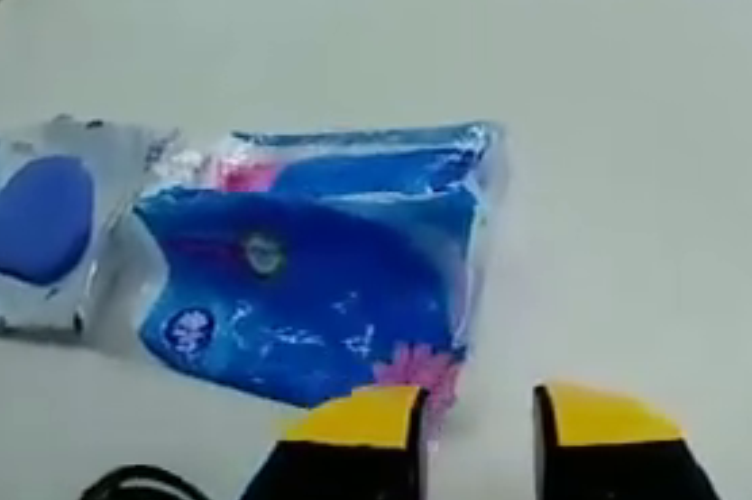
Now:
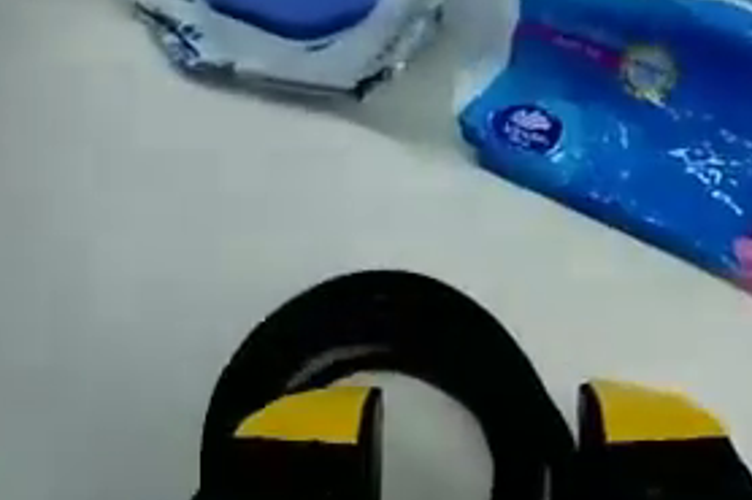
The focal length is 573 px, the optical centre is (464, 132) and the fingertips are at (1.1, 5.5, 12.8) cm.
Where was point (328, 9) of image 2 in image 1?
[57, 252]
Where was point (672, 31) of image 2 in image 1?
[268, 214]
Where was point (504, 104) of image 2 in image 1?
[172, 311]
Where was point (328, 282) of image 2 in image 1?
[98, 482]
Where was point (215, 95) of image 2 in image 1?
[3, 344]
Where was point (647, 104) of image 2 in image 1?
[268, 283]
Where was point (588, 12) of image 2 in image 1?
[204, 219]
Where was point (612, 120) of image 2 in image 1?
[246, 305]
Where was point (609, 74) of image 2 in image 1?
[237, 265]
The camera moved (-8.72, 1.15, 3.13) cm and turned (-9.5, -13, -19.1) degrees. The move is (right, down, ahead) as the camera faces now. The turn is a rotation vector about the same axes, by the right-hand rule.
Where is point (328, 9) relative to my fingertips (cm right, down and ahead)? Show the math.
Same point in image 1: (57, 252)
Lens distortion: too large to triangulate
Depth by eye ≈ 22.5 cm
Right of the camera ≈ -5.5 cm
Down from the camera ≈ -5.0 cm
From the fingertips = (right, down, depth) - fingertips = (-5.5, -5.0, 22.5) - (1.1, 5.5, 12.8) = (-6.6, -10.5, 9.7) cm
If I closed now, would that point be between the fingertips? no
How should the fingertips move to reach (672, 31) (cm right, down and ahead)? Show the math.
Same point in image 1: (268, 214)
Lens distortion: too large to triangulate
Depth by eye ≈ 15.8 cm
Right of the camera ≈ 6.1 cm
Down from the camera ≈ -3.0 cm
From the fingertips = (right, down, depth) - fingertips = (6.1, -3.0, 15.8) - (1.1, 5.5, 12.8) = (5.0, -8.5, 3.0) cm
If I closed now, would that point be between the fingertips? no
